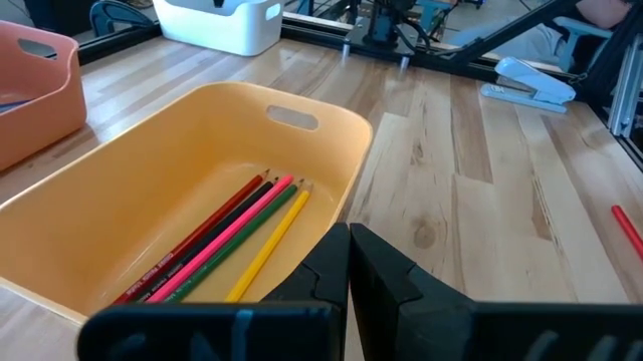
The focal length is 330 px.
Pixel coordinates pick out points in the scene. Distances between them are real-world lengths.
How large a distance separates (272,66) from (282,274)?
1.241ft

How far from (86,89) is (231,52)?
8.52 inches

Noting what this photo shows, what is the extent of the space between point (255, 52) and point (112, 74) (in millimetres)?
209

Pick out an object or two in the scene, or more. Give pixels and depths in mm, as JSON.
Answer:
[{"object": "yellow-orange bin", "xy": [120, 210], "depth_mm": 206}]

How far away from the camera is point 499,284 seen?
239 millimetres

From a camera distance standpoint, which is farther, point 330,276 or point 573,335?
point 330,276

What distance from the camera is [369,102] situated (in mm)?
447

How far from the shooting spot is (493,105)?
48.4 cm

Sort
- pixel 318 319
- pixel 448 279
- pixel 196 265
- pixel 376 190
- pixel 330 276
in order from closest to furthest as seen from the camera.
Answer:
1. pixel 318 319
2. pixel 330 276
3. pixel 196 265
4. pixel 448 279
5. pixel 376 190

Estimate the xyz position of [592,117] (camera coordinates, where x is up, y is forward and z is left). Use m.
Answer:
(0.100, 0.491, -0.410)

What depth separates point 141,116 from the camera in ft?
1.177

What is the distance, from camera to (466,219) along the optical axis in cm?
29.0

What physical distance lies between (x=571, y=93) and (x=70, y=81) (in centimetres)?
62.6

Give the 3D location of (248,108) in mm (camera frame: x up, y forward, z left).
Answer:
(63, 272, 63)

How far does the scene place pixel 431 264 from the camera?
0.811 ft

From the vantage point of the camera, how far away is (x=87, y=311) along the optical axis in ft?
0.625

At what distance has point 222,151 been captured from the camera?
0.953 ft

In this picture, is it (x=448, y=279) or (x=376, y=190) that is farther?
(x=376, y=190)
